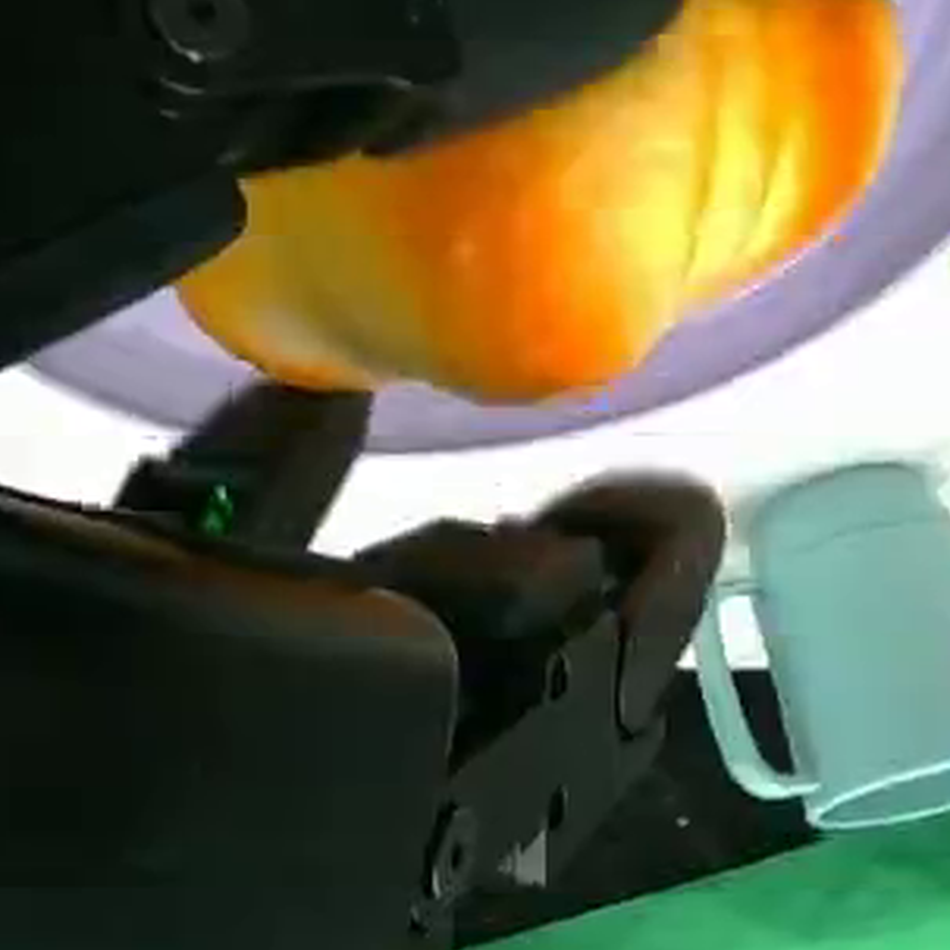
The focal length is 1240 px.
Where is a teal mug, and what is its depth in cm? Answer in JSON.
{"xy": [917, 719], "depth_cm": 34.9}
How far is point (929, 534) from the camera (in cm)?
37.9
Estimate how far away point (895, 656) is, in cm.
35.9
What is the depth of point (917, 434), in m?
0.376
